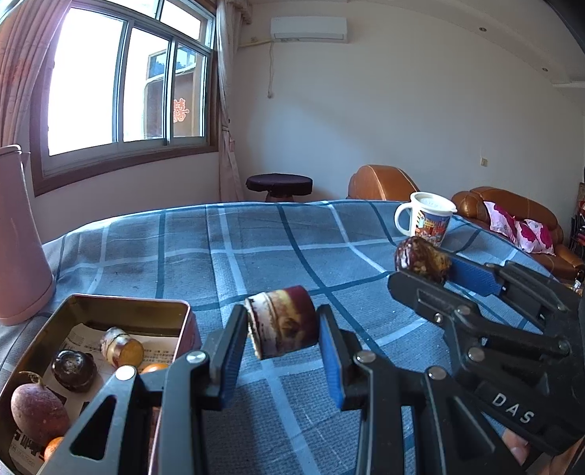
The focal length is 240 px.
**If I'm looking through this camera, how far away is the checked tablecloth at (249, 256)?**
approx. 0.35 m

**Estimate how far from the lens pixel (341, 176) is.**
approx. 2.44 m

**Estimate depth: pixel (231, 182).**
approx. 2.34 m

